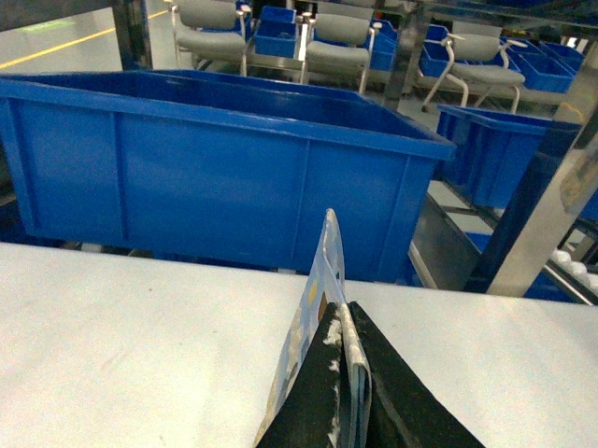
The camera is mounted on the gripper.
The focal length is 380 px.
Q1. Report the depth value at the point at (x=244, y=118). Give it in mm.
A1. 353mm

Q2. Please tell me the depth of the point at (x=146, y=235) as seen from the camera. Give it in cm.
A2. 42.0cm

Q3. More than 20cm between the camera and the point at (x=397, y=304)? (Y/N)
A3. Y

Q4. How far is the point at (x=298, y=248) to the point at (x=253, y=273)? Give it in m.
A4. 0.083m

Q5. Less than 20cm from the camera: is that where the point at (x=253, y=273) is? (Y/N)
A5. N

